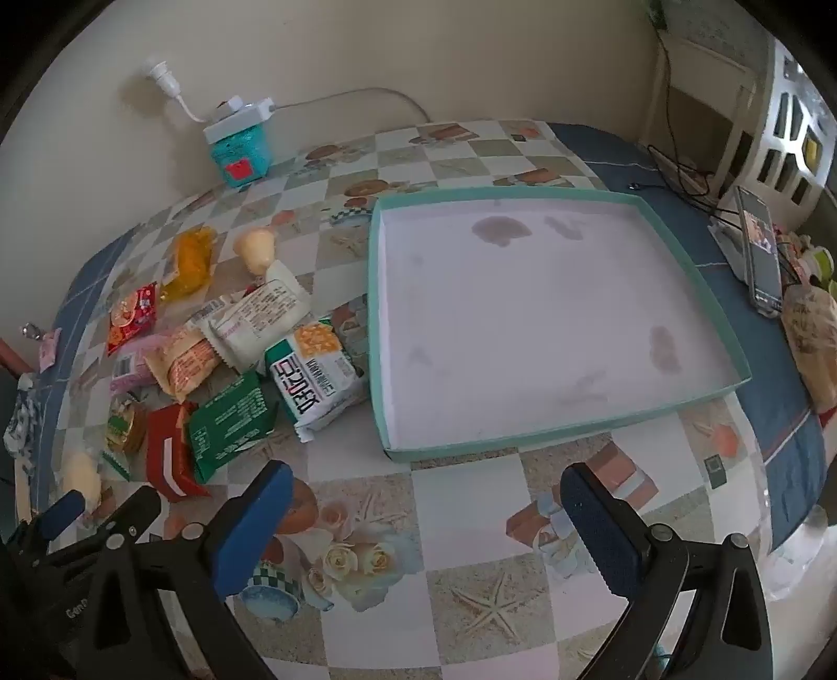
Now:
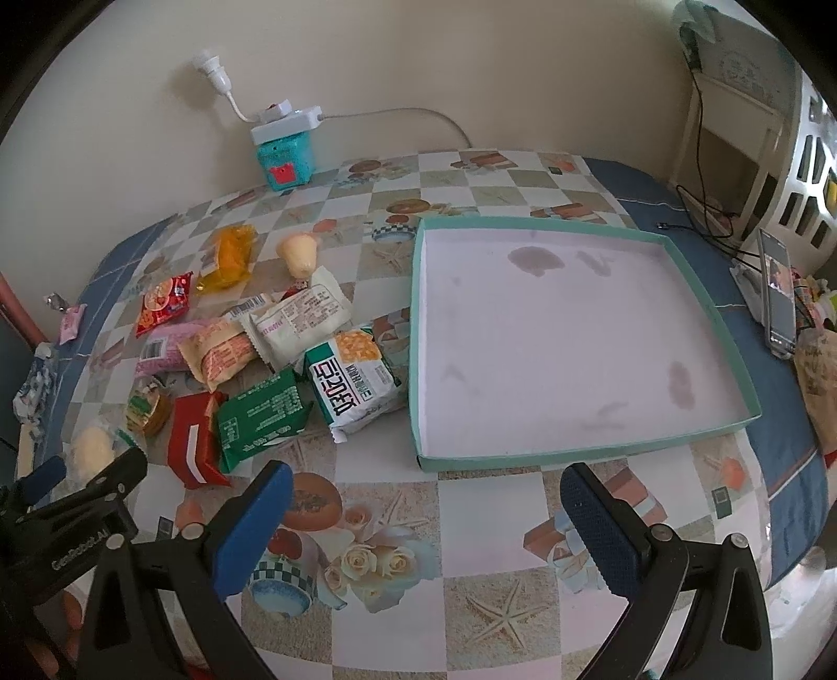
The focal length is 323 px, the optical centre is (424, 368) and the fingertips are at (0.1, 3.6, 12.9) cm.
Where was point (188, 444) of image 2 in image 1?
[164, 459]
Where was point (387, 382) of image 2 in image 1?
[349, 374]
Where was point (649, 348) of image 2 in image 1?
[628, 314]
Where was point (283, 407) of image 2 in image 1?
[248, 410]
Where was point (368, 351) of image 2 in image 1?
[327, 343]
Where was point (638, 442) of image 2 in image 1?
[623, 415]
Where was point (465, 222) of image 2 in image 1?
[425, 198]
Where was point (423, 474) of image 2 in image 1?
[395, 465]
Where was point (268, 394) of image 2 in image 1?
[233, 399]
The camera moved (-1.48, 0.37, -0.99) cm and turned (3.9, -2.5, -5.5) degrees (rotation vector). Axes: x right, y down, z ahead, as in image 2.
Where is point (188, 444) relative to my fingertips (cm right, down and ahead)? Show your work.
Match in image 1: (164, 459)
Lens distortion: too large to triangulate
Depth by eye ~ 18.1 cm
Right of the camera ~ -16.9 cm
Down from the camera ~ 5.5 cm
Offset = (right, down, depth) - fingertips = (-16.9, 5.5, 18.1) - (0.1, 3.6, 12.9) = (-17.0, 1.9, 5.2) cm
Between the fingers? no
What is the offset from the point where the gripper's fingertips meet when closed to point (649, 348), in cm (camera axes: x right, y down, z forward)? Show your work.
Match in image 1: (628, 314)
Lens distortion: too large to triangulate
Depth by eye ~ 22.7 cm
Right of the camera ~ 19.4 cm
Down from the camera ~ -1.7 cm
Offset = (right, down, depth) - fingertips = (19.4, -1.7, 22.7) - (0.1, 3.6, 12.9) = (19.3, -5.3, 9.8) cm
Between the fingers? no
